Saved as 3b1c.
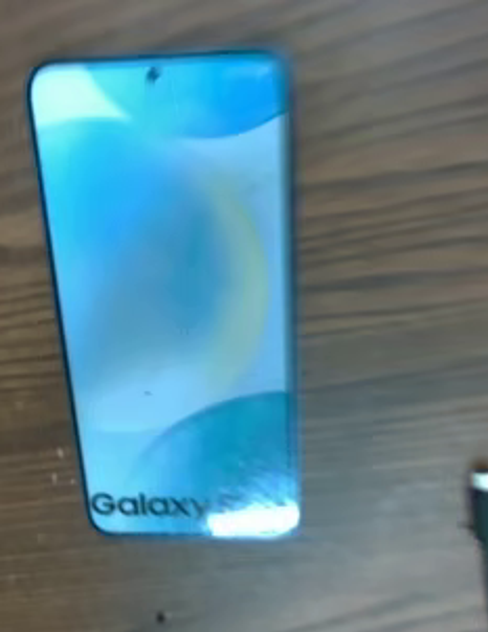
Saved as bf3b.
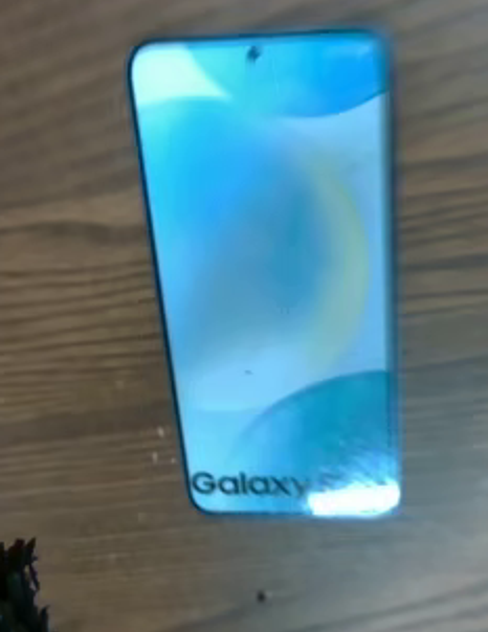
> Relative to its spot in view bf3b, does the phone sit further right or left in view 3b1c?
Left
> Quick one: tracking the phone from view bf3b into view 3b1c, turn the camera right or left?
Left
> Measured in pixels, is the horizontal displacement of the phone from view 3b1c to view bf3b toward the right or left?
Right
